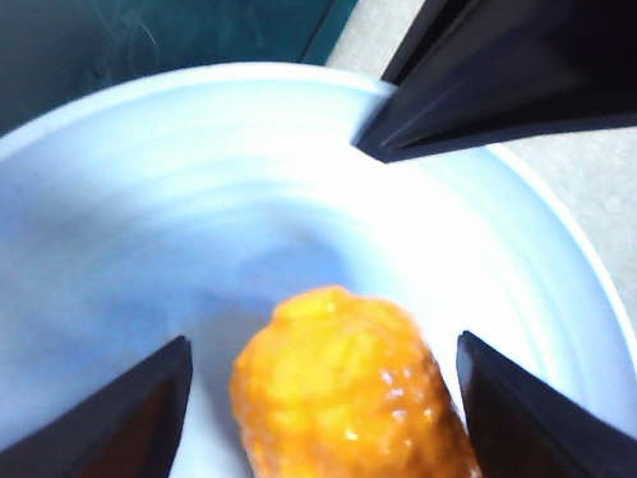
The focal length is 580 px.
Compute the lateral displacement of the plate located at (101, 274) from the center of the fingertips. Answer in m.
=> 0.059 left
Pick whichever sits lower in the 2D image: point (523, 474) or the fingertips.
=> Point (523, 474).
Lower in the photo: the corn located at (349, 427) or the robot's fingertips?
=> The corn located at (349, 427).
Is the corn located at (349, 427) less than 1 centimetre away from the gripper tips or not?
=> Nope.
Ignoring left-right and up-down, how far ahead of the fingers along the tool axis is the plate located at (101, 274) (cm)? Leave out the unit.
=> 3.0
